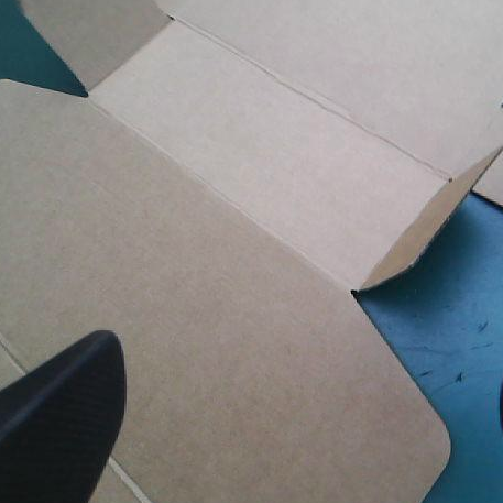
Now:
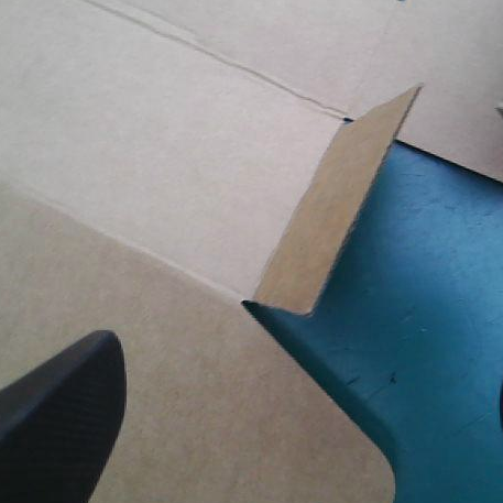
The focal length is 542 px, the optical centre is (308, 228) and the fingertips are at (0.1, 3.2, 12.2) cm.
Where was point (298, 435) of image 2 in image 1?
[377, 398]
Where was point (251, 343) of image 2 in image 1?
[352, 322]
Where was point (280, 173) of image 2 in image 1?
[394, 208]
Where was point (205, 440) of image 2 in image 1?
[303, 390]
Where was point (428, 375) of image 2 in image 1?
[489, 380]
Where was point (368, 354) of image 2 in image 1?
[442, 354]
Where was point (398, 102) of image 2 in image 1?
[487, 159]
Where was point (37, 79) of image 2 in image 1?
[237, 125]
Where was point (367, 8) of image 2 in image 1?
[476, 109]
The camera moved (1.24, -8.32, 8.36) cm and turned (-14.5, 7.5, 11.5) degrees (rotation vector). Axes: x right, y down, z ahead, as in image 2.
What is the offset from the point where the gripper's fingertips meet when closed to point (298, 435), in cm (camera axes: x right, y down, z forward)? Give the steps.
Same point in image 1: (377, 398)
Lens distortion: small
With the camera's turn undone = (377, 398) rotated by (14.5, -7.5, -11.5) degrees = (322, 246)
Parallax in y = 246 − 435 = -189 px
Pixels from centre = 246 − 228 = 18 px
Depth = (focal length × move down − pixels from centre × move ahead) ÷ parallax = (542 × (-8.32) − 18 × 8.36) ÷ (-189) = (-4509.44 − 150.48) ÷ (-189) = -4659.92 ÷ (-189) = 24.7 cm
Right of the camera = (x − centre x) × depth ÷ focal length = (298 − 308) × 24.7 ÷ 542 = -0.5 cm
Down from the camera = (y − centre y) × depth ÷ focal length = (435 − 228) × 24.7 ÷ 542 = 9.4 cm
Offset = (right, down, depth) − fingertips = (-0.5, 9.4, 24.7) − (0.1, 3.2, 12.2) = (-0.6, 6.2, 12.5) cm
Between the fingers? no
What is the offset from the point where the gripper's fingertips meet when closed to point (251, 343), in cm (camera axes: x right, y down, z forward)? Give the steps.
Same point in image 1: (352, 322)
Lens distortion: small
With the camera's turn undone = (352, 322) rotated by (14.5, -7.5, -11.5) degrees = (285, 181)
Parallax in y = 181 − 343 = -162 px
Pixels from centre = 181 − 228 = -47 px
Depth = (focal length × move down − pixels from centre × move ahead) ÷ parallax = (542 × (-8.32) − (-47) × 8.36) ÷ (-162) = (-4509.44 − (-392.92)) ÷ (-162) = -4116.52 ÷ (-162) = 25.4 cm
Right of the camera = (x − centre x) × depth ÷ focal length = (251 − 308) × 25.4 ÷ 542 = -2.7 cm
Down from the camera = (y − centre y) × depth ÷ focal length = (343 − 228) × 25.4 ÷ 542 = 5.4 cm
Offset = (right, down, depth) − fingertips = (-2.7, 5.4, 25.4) − (0.1, 3.2, 12.2) = (-2.8, 2.2, 13.2) cm
Between the fingers? no
